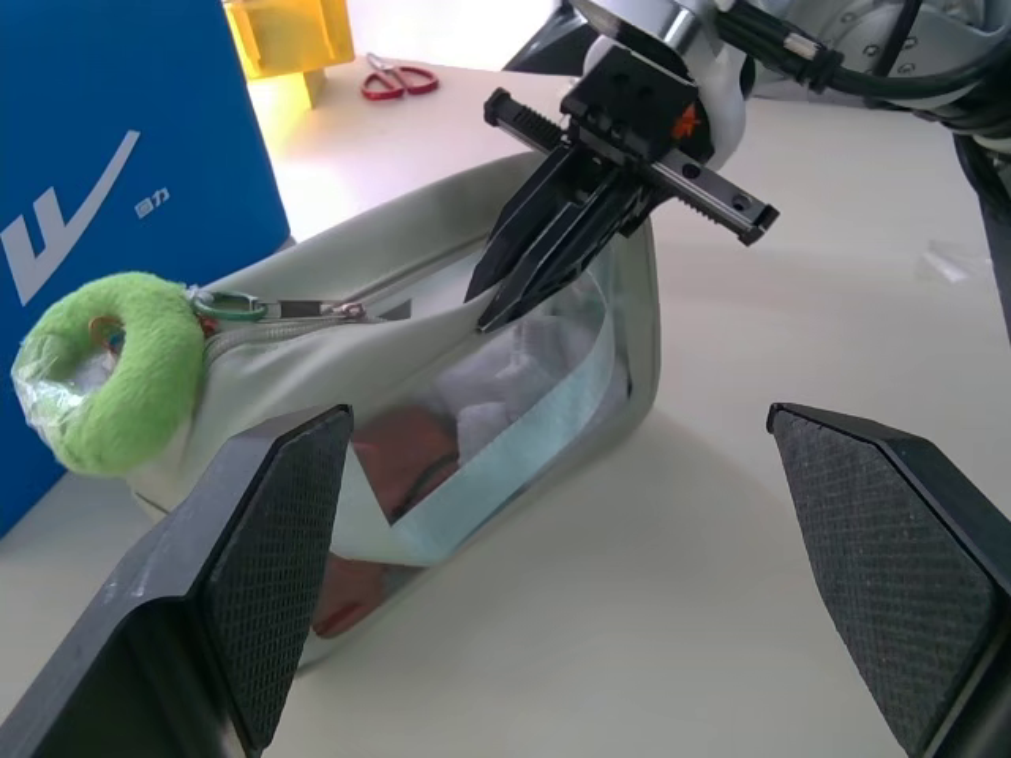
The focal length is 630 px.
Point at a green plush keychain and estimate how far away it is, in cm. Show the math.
Pixel: (103, 430)
Edge pixels: (32, 423), (200, 322)
Apparent size = sqrt((200 - 32)^2 + (423 - 322)^2) = 196 px
Physical size: about 5.5 cm
Depth = focal length * physical size / apparent size = 630 * 5.5 / 196 = 17.7 cm
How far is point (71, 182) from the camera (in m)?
0.315
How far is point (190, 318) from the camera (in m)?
0.187
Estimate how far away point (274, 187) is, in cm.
47.4
